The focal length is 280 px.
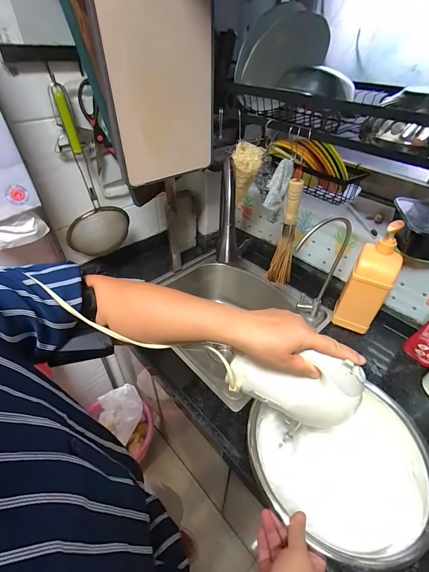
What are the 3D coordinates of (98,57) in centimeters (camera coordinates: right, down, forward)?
(-18.9, -37.2, 45.4)

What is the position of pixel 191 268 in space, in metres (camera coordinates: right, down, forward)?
(-0.079, -0.061, 0.950)

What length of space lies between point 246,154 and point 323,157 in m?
0.171

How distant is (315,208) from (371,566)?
2.308 feet

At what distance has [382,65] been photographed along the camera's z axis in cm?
69.1

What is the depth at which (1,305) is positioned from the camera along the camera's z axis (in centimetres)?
24.7

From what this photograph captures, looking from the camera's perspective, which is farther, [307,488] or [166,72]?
[166,72]

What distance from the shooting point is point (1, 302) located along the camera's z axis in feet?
0.815

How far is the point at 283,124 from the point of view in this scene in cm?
58.7

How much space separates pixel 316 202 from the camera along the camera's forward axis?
2.464 ft

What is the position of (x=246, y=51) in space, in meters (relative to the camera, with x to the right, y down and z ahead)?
(0.068, -0.502, 0.597)

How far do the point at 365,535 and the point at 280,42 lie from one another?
878 mm

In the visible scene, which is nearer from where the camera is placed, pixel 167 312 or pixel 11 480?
pixel 11 480

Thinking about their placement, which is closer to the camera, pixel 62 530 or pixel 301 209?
pixel 62 530

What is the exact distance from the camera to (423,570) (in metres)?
0.392

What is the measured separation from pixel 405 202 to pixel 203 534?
1.280m

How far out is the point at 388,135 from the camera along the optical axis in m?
0.440

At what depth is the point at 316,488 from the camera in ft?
1.576

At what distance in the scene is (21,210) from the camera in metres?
0.559

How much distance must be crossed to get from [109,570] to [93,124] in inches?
29.56

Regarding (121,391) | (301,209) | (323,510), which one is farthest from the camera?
(121,391)

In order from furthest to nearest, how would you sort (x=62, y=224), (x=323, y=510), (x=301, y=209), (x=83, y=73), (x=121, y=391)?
(x=121, y=391) → (x=301, y=209) → (x=62, y=224) → (x=83, y=73) → (x=323, y=510)

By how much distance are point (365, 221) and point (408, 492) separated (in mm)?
581
